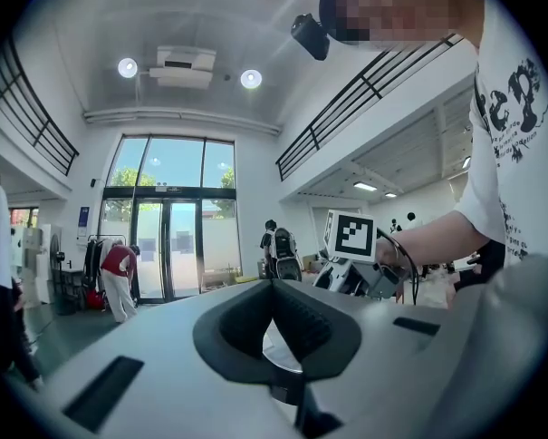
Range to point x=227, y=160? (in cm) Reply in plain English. Point x=227, y=160 appears at a camera distance of 407.0 cm.
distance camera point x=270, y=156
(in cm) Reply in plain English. The distance between the lens and point x=270, y=156 is 446.0 cm.
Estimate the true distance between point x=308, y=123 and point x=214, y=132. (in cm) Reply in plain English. Straight-line distance, point x=308, y=123 to point x=214, y=132: 292.2 cm.
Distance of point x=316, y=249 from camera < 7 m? Yes
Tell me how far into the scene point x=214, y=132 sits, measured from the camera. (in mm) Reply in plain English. Point x=214, y=132 appears at a camera distance of 3723 mm.
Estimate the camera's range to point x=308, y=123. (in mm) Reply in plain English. In this image, the depth of point x=308, y=123 is roughly 3142 mm.
